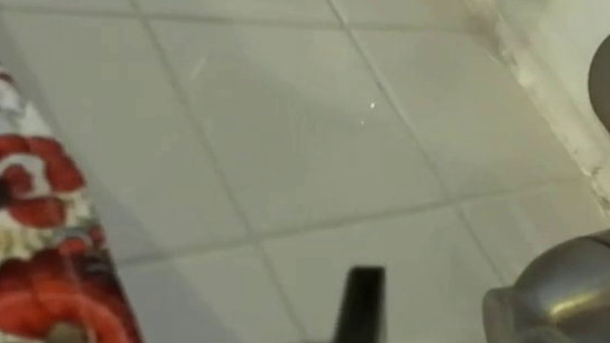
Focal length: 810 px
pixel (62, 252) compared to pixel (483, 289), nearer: pixel (62, 252)
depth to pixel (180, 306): 27.4cm
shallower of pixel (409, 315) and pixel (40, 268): pixel (40, 268)
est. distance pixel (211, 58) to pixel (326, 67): 5.9cm
